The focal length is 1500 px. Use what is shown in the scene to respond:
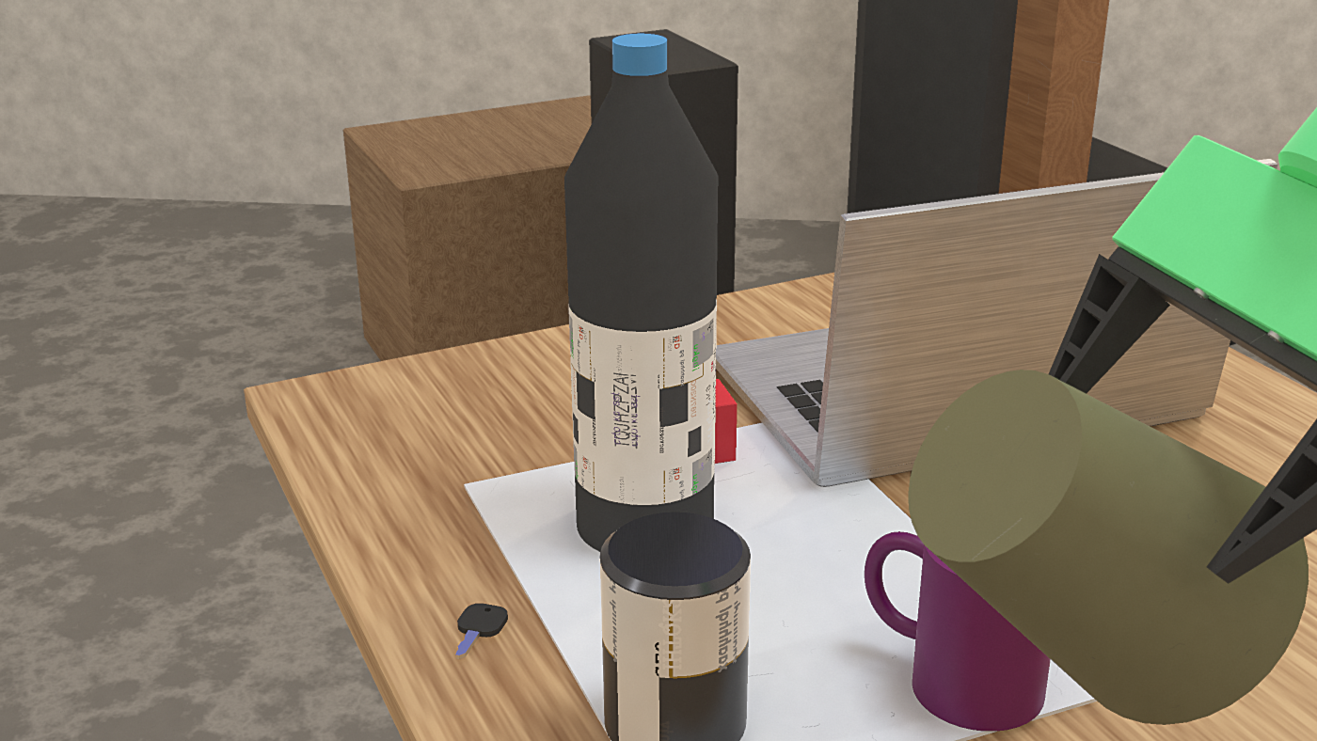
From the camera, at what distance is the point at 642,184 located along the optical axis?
2.681ft

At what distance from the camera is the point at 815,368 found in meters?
1.13

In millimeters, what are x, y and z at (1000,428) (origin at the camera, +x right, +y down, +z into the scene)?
(102, 17, 445)

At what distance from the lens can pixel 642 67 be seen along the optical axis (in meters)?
0.81

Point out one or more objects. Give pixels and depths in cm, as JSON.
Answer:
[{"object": "can", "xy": [674, 629], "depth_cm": 71.0}, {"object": "laptop", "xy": [959, 326], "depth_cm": 96.0}]

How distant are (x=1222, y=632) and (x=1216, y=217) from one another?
12.8cm

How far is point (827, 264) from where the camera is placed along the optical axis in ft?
12.08

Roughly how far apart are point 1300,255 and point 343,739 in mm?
1877

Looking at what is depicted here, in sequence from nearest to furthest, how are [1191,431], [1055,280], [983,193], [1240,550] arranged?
[1240,550] < [1055,280] < [1191,431] < [983,193]

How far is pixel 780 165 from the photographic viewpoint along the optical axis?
3.90 metres

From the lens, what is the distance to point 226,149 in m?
4.05

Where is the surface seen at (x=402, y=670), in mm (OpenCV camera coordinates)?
(-142, 166, 829)

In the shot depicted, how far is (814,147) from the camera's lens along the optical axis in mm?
3867

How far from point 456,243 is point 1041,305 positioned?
198.8cm

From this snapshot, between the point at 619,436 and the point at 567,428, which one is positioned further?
the point at 567,428

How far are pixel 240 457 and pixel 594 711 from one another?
2.18 meters

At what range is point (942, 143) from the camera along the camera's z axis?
245.7 centimetres

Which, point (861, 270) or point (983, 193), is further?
point (983, 193)
